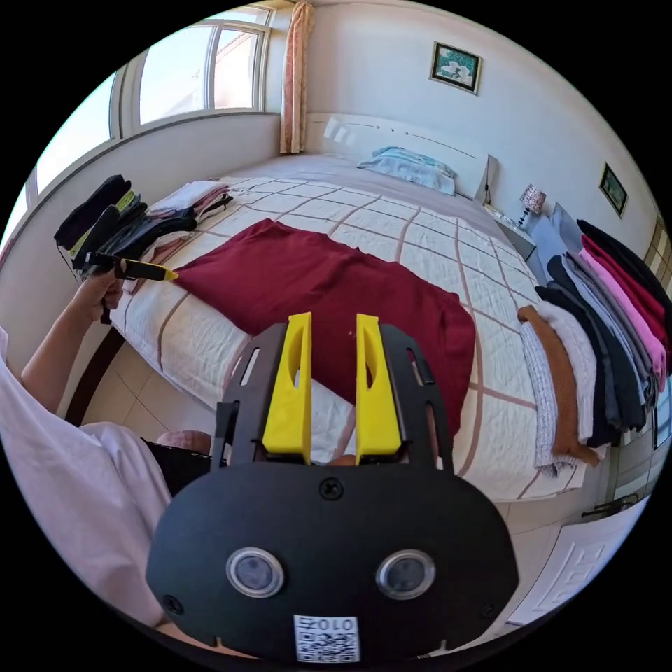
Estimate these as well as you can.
- Checking: how far is the point at (x=309, y=237) from my camera right now?
a. 74 cm
b. 118 cm
c. 47 cm
- c. 47 cm
- what is distance of the point at (x=348, y=507) to the camera
a. 15 cm
b. 2 cm
c. 4 cm
d. 8 cm
- c. 4 cm
- Work out whether the point at (x=439, y=271) or the point at (x=375, y=297) is the more distant one.
a. the point at (x=439, y=271)
b. the point at (x=375, y=297)
- a. the point at (x=439, y=271)
